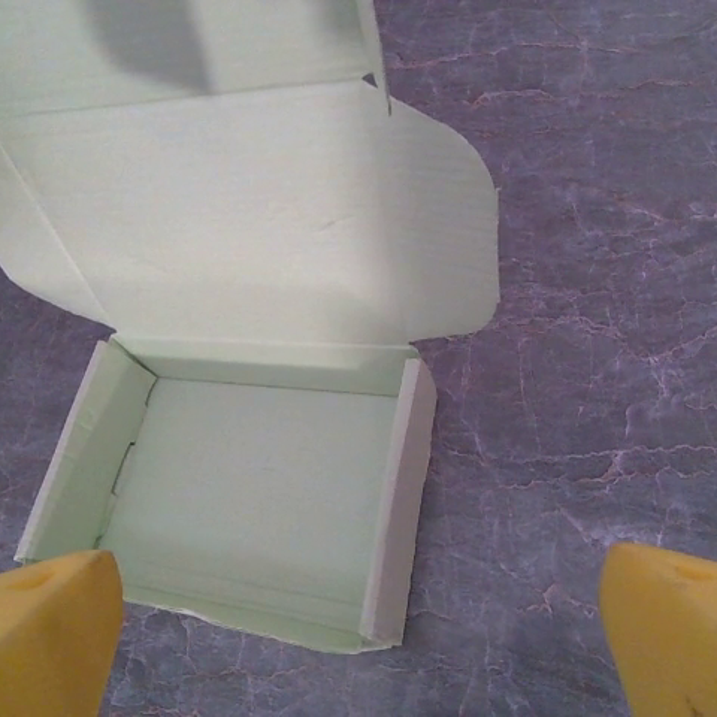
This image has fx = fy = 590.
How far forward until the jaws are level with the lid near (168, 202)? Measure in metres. 0.133 m
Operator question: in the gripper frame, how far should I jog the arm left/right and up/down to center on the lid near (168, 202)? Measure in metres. 0.064 m left and 0.032 m up
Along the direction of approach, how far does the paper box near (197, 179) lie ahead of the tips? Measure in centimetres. 12.5 cm
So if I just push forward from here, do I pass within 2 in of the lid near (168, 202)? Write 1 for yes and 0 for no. 0
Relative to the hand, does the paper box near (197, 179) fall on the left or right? Left
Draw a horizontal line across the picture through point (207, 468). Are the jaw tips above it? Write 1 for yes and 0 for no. 0
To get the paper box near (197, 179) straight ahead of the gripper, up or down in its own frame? Up
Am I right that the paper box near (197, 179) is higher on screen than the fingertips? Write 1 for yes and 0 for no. 1
